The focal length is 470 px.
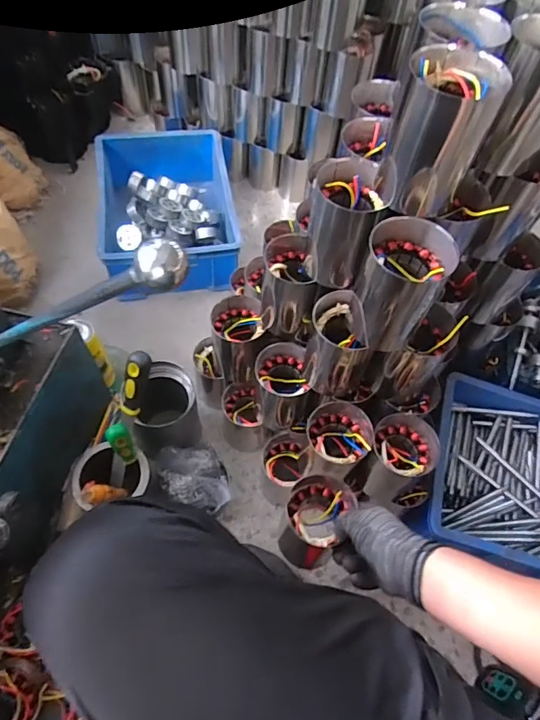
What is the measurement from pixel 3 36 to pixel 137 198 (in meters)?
0.556

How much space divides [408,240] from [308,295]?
0.182 metres

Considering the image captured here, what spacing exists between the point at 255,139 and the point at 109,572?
3.638 feet

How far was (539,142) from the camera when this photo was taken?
1.761 ft

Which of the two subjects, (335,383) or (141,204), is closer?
(335,383)

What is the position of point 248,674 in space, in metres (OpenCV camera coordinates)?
(-0.016, 0.230, 0.343)

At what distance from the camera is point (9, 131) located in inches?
46.06

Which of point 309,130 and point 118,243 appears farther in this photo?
point 309,130

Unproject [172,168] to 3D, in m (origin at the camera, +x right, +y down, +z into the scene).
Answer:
(-0.255, -0.500, 1.224)

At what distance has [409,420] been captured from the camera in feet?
2.295

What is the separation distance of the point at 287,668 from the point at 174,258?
12.41 inches

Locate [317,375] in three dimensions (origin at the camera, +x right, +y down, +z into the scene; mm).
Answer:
(70, 23, 687)

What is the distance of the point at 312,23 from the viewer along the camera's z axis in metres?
0.936

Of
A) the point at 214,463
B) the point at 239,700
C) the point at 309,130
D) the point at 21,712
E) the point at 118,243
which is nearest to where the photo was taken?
the point at 239,700

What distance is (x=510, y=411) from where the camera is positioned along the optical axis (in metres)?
0.871

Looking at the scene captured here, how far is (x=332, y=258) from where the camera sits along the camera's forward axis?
60.3 centimetres

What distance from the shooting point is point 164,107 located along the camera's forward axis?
1.225 metres

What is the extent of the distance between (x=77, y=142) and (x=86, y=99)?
0.107 metres

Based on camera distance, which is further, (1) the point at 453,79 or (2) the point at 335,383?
(2) the point at 335,383

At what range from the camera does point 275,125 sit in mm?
1141

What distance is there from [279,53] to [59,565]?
1056mm

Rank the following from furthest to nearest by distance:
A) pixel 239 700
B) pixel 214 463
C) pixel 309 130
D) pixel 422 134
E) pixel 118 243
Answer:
pixel 309 130 > pixel 118 243 > pixel 214 463 > pixel 422 134 > pixel 239 700

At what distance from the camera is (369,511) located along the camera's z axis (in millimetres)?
556
